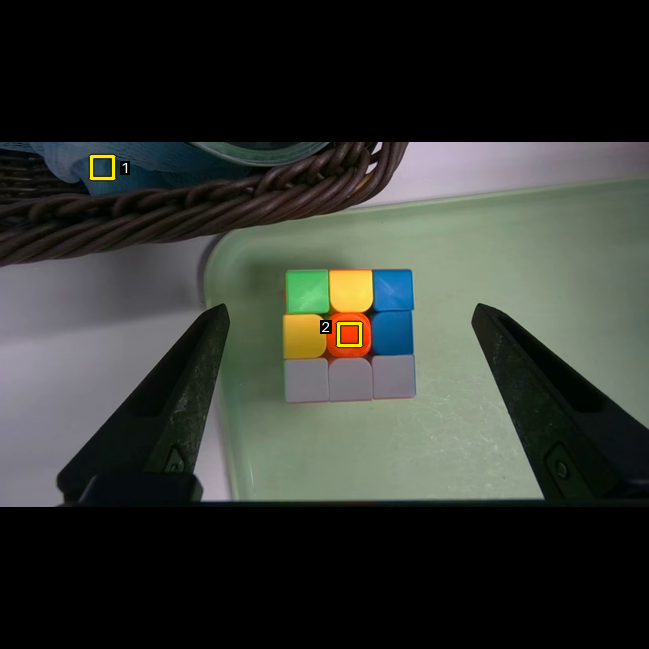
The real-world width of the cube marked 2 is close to two centimetres.
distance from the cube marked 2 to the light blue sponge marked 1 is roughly twelve centimetres
